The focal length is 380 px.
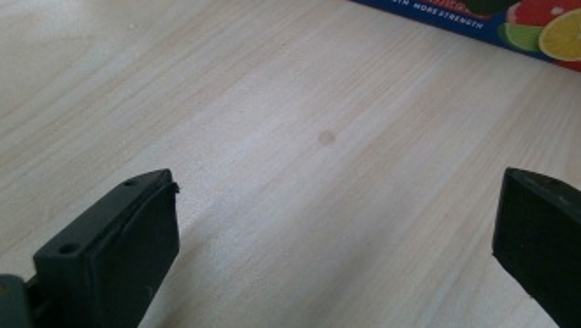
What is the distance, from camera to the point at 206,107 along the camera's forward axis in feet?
0.447

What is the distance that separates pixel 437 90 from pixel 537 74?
5.2cm

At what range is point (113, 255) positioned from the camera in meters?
0.064

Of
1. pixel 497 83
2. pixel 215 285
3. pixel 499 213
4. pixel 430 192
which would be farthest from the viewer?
pixel 497 83

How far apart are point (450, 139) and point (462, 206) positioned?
0.027 m

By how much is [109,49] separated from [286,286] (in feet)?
0.344

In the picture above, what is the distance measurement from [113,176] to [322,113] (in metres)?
0.075

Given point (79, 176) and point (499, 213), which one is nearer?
point (499, 213)

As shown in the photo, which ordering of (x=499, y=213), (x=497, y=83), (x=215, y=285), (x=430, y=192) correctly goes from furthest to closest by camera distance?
(x=497, y=83) > (x=430, y=192) > (x=215, y=285) > (x=499, y=213)

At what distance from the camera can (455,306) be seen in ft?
0.401

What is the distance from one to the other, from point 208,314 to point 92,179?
0.056 meters

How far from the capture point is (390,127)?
0.144 meters

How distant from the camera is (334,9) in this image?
0.162m

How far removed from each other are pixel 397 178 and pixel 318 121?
0.035 metres

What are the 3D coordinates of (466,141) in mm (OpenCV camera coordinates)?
(68, -9, 147)

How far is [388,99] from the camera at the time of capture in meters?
0.149

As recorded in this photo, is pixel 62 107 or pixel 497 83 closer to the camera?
pixel 62 107

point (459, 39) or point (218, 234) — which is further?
point (459, 39)

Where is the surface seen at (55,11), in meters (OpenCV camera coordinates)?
(-0.087, -0.057, 0.142)

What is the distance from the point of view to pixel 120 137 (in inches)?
5.03

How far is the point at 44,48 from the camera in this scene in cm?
13.6

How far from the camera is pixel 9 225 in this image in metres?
0.113

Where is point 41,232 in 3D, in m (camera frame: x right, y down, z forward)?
(-0.074, 0.020, 0.113)
